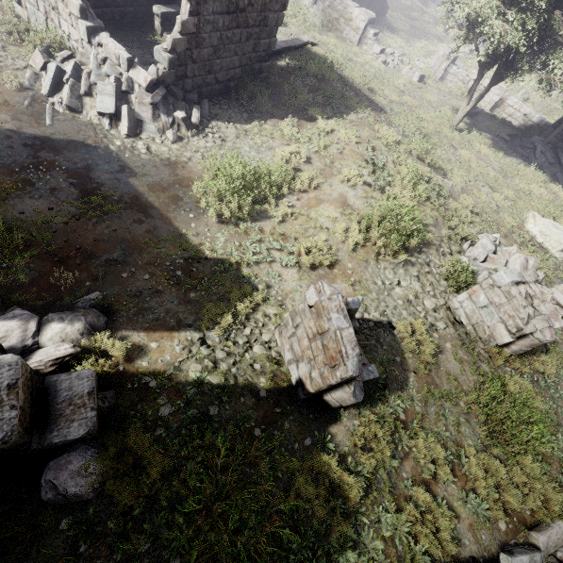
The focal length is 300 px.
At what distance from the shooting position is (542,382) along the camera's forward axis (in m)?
6.62

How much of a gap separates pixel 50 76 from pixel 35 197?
4362 mm

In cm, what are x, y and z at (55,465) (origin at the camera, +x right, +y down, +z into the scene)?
(-258, 210, 348)

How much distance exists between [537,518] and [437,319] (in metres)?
3.65

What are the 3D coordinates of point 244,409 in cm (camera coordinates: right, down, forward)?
(-56, 197, 467)

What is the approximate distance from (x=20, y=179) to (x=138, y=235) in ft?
8.74

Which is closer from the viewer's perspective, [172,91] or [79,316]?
[79,316]

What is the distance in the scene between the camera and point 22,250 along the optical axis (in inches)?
213

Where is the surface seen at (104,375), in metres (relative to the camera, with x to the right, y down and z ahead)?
(-2.52, 1.34, 4.32)

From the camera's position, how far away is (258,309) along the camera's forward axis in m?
6.04

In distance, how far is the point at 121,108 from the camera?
8350mm

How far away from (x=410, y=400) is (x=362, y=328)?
1.57 m

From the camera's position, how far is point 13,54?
8.79 meters

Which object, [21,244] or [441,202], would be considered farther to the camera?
[441,202]

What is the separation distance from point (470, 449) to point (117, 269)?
703 centimetres

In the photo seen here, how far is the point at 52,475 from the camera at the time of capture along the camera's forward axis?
3.45m

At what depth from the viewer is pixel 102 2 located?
443 inches

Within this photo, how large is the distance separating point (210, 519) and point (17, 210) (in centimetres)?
637

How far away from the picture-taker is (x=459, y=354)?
6532mm

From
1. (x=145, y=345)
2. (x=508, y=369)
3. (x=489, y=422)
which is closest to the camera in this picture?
(x=145, y=345)

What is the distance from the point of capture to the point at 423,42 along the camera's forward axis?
30054mm

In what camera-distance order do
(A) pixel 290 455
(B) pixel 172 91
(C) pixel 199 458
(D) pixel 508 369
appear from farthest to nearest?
(B) pixel 172 91, (D) pixel 508 369, (A) pixel 290 455, (C) pixel 199 458

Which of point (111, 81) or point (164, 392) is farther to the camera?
point (111, 81)
